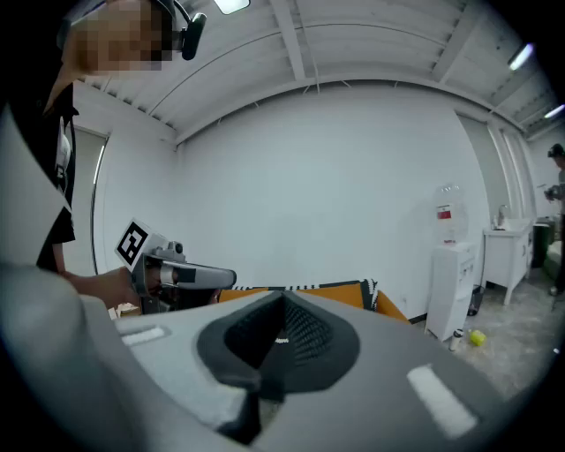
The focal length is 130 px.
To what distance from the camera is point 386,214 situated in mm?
1024

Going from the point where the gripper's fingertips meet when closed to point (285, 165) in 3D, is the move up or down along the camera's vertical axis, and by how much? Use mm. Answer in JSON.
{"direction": "up", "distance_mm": 671}

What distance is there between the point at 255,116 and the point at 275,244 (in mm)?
1639

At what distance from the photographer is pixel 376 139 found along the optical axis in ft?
3.397

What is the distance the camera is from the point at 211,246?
1.520 m

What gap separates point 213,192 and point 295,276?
1.382 metres

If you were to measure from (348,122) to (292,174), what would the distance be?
2.770 ft

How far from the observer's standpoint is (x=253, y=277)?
4.446 feet

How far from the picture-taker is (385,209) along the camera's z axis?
3.368ft

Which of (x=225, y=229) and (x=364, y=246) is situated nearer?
(x=364, y=246)

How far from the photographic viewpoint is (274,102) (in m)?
1.354

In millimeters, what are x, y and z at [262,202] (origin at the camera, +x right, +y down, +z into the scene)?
(-214, -239, 1358)

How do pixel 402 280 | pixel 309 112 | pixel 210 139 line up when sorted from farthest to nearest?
pixel 210 139
pixel 309 112
pixel 402 280

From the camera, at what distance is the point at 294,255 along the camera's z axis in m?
1.258

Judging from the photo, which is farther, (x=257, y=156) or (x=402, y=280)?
(x=257, y=156)

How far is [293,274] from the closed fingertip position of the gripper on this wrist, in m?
1.223

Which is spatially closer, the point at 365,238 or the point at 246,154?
the point at 365,238

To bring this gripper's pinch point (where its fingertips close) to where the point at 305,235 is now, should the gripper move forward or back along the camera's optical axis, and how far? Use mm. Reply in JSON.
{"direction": "forward", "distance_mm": 1127}

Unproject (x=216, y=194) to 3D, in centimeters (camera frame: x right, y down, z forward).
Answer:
(-82.0, -38.2, 152.1)

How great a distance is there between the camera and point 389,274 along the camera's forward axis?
3.249 ft

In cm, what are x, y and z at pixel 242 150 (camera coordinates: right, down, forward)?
(-49.4, -90.7, 144.7)

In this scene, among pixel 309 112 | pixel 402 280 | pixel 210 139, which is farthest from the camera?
pixel 210 139

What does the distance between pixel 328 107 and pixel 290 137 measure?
0.601 meters

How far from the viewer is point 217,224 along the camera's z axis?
150.3 cm

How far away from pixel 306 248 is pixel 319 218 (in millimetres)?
303

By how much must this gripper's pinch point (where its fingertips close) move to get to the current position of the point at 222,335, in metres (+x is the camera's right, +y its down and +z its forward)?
(-0.022, 0.000, -0.057)

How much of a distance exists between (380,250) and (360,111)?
4.831 ft
